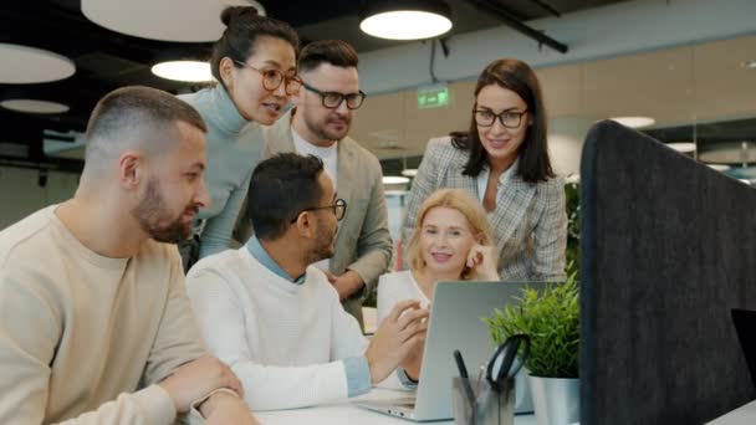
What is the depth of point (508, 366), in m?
1.080
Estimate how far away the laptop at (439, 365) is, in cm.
138.6
